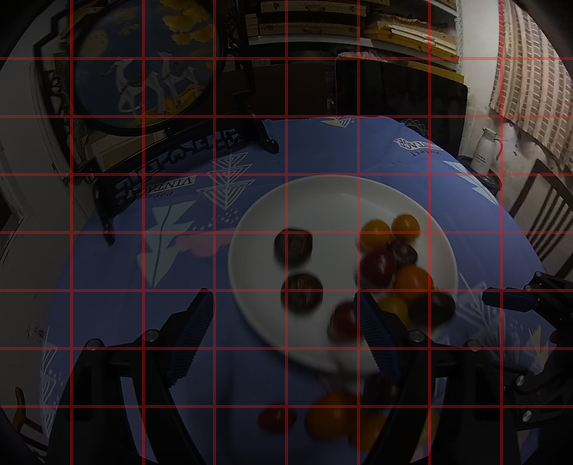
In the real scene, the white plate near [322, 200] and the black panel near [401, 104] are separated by 1119 millimeters, point to point.
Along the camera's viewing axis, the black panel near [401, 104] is 944 millimeters out.
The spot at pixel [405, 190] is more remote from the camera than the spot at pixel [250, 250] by 87 millimeters.
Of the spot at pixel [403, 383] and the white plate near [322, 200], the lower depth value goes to the spot at pixel [403, 383].
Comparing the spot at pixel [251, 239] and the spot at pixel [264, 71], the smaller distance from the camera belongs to the spot at pixel [251, 239].
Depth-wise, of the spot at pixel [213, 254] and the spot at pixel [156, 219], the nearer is the spot at pixel [213, 254].
